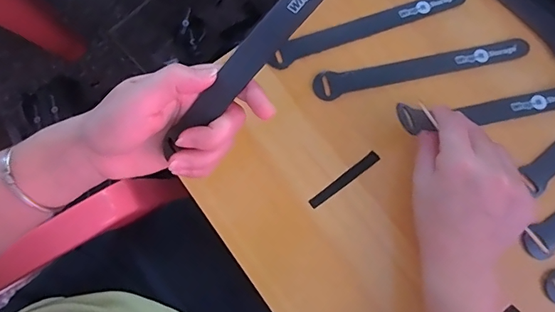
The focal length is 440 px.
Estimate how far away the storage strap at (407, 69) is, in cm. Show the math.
Opposite edges: (312, 89), (528, 51)
Real span ≈ 19.8 cm
Span in the image = √((528 − 312)² + (89 − 51)²) = 219 px
Distance = focal length × real span ÷ span in the image = 440 × 19.8 ÷ 219 = 39.8 cm
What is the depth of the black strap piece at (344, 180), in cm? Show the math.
Opposite edges: (310, 207), (378, 154)
Real span ≈ 7.4 cm
Span in the image = √((378 − 310)² + (207 − 154)²) = 86 px
Distance = focal length × real span ÷ span in the image = 440 × 7.4 ÷ 86 = 37.9 cm
